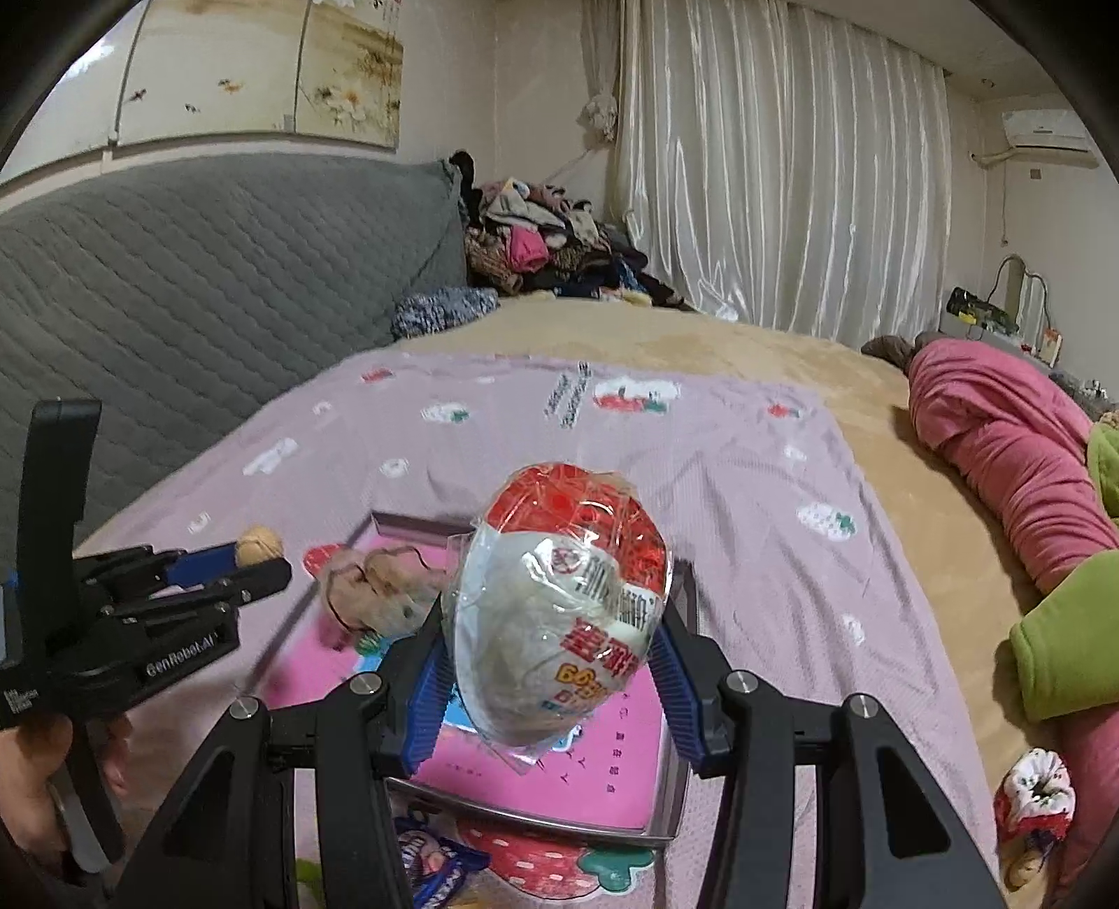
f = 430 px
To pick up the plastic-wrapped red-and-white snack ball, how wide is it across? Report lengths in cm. 4.6
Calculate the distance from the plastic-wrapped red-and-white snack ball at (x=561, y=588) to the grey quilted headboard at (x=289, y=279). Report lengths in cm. 99.8
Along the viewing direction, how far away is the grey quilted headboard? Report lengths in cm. 73.2
